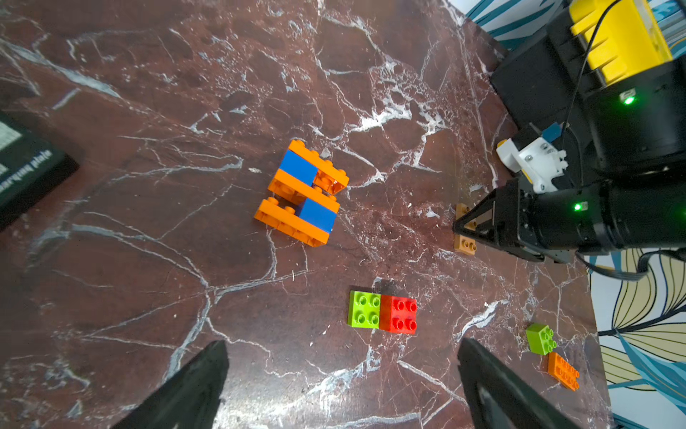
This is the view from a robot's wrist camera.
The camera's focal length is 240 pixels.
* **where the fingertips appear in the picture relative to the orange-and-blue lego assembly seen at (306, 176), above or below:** below
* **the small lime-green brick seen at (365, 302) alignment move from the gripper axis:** 2.4 cm to the right / 9.4 cm down
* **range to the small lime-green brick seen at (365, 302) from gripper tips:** 14.9 cm
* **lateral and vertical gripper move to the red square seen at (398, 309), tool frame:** 5.6 cm to the right / 9.4 cm down
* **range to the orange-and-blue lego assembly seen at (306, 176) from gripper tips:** 14.8 cm
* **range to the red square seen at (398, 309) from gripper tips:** 15.2 cm
